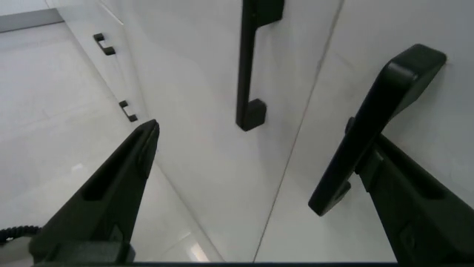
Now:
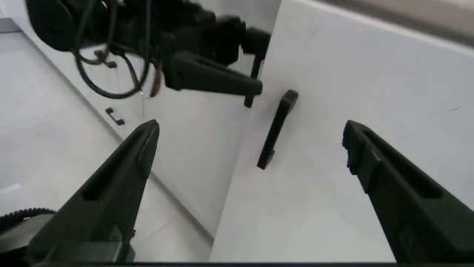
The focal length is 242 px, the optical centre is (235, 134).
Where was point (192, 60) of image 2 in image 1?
out of view
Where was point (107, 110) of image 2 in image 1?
[121, 104]
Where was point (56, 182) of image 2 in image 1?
[74, 181]
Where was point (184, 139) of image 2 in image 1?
[185, 152]
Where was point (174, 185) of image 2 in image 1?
[188, 199]
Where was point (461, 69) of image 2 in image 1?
out of view
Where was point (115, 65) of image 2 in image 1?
[113, 51]
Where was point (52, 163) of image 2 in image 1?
[73, 160]
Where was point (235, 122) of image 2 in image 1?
[233, 147]
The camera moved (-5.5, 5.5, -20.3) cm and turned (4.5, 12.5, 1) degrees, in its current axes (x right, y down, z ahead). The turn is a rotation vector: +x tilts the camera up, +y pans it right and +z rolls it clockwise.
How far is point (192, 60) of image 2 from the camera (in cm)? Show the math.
Match in image 1: out of view, so can't triangulate
Depth by eye ~ 19.8 cm
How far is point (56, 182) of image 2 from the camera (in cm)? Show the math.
Match in image 1: (74, 181)
Lens distortion: small
With the camera's turn undone = (74, 181) rotated by (-4.5, -12.5, -1) degrees = (-21, 217)
Parallax in x = -21 - 56 = -77 px
Pixels from centre = -21 - 235 = -256 px
Depth = (focal length * move right - pixels from centre * move ahead) / parallax = (242 * (-5.5) - (-256) * (-20.3)) / (-77) = (-1331 - 5196.8) / (-77) = -6527.8 / (-77) = 84.8 cm
